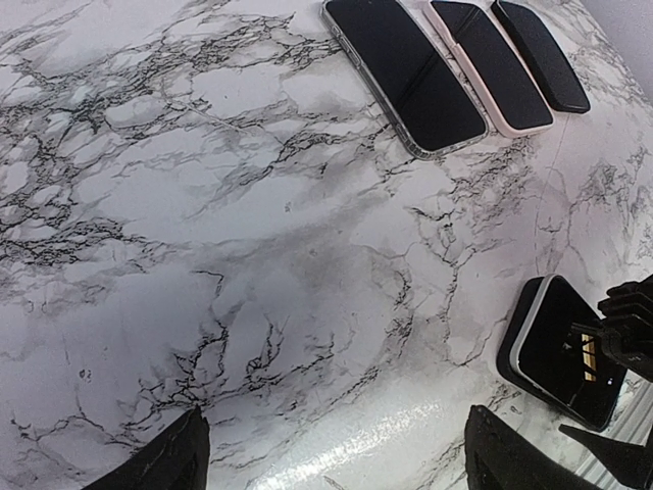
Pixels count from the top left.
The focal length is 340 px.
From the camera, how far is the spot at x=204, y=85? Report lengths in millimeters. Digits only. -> 189
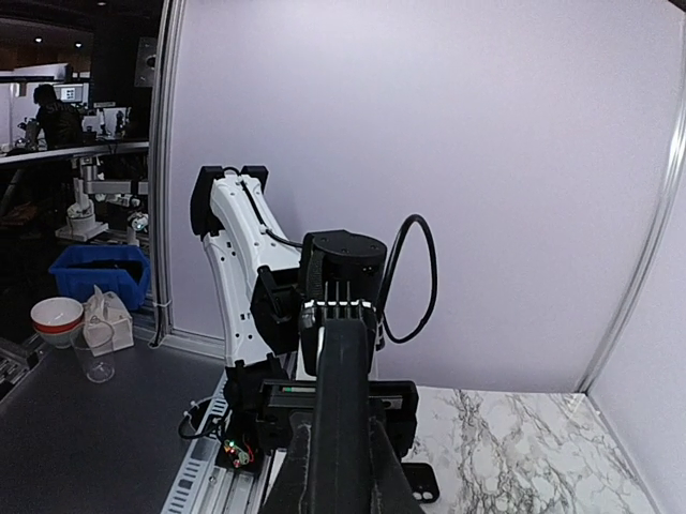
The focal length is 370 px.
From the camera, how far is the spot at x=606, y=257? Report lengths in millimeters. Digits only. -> 658
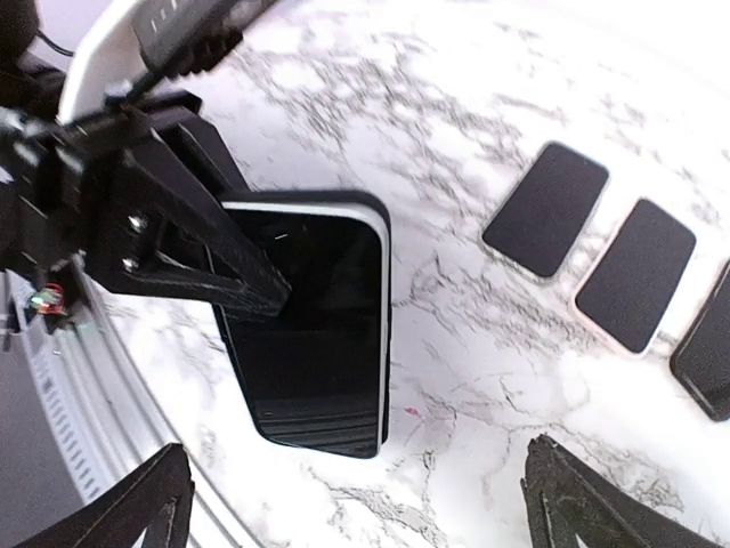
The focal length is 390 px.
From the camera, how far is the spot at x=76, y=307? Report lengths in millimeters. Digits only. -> 360
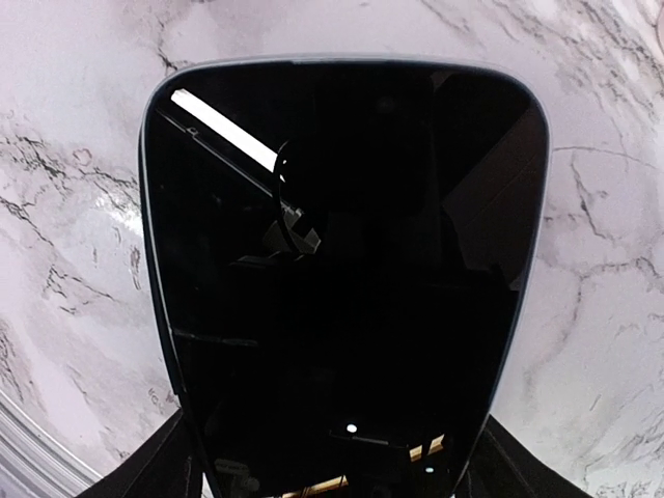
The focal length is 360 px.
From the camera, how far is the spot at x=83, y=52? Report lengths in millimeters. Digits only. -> 82
